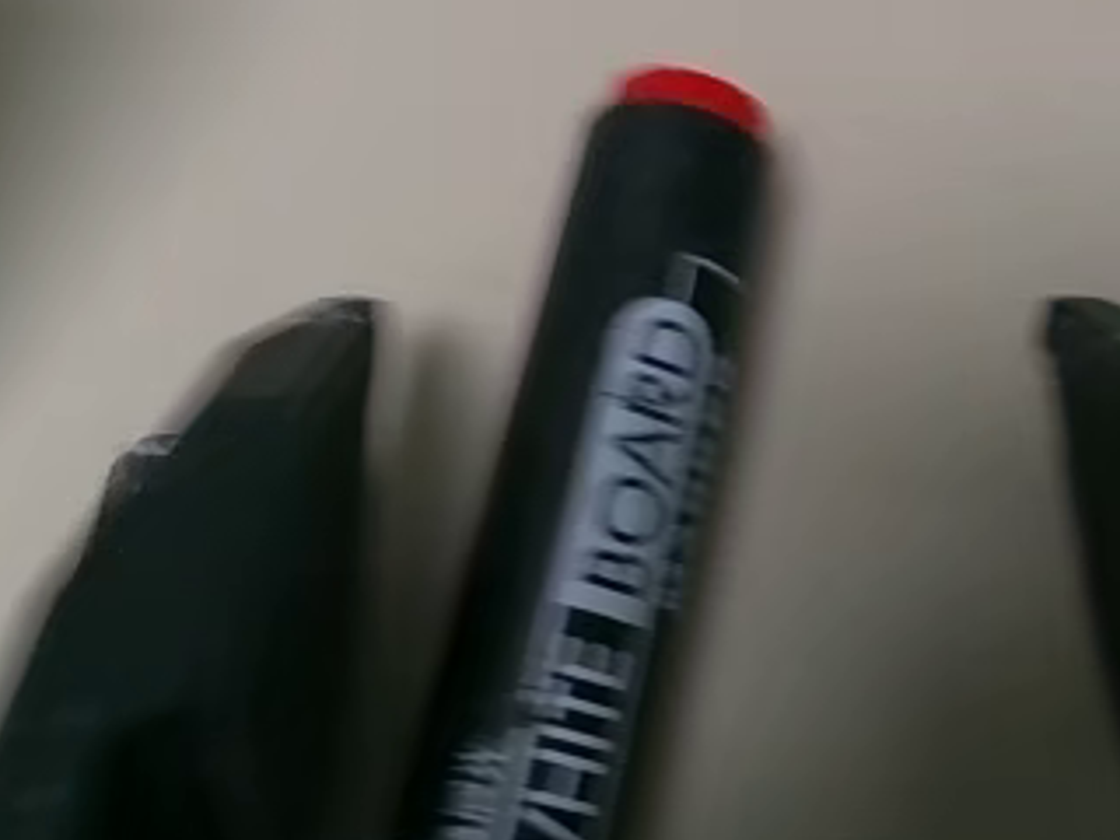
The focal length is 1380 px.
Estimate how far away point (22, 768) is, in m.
0.07
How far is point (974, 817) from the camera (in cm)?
11.2
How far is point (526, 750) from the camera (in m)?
0.10
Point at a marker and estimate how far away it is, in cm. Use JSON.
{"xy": [600, 502], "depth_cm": 10.6}
